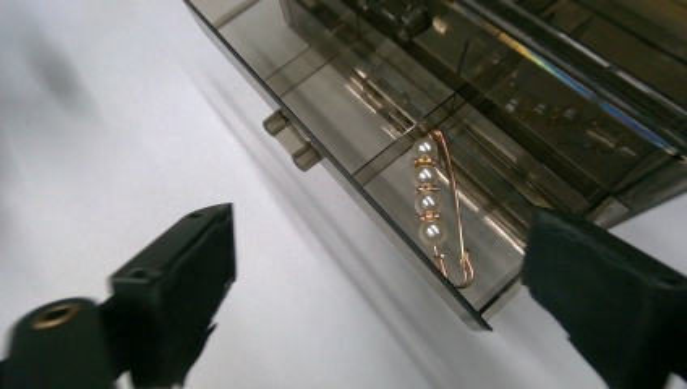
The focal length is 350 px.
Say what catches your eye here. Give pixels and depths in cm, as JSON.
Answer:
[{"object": "small handle", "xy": [290, 145], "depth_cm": 16.6}, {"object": "lowest drawer", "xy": [349, 153], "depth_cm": 21.6}]

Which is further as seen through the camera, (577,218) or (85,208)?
(85,208)

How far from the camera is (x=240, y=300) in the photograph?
189 mm

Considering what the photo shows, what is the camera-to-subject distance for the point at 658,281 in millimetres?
59

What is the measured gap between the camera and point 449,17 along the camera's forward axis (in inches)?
5.11

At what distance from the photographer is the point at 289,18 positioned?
0.26 metres

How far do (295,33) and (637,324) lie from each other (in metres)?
0.26

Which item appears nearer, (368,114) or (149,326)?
(149,326)

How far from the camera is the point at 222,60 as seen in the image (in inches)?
10.16

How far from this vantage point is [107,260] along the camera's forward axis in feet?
0.68

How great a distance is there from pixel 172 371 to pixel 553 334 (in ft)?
0.55

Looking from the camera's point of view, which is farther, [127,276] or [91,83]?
[91,83]

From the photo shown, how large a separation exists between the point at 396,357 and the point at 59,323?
0.15 m

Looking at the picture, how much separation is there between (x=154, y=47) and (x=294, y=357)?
25.0 centimetres

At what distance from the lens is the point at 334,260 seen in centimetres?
19.1

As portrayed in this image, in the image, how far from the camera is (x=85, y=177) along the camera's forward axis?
9.12 inches

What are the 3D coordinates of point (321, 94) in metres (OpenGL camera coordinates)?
(-0.014, 0.067, -0.236)

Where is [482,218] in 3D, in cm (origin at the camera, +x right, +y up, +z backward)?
(7.5, -1.3, -19.1)
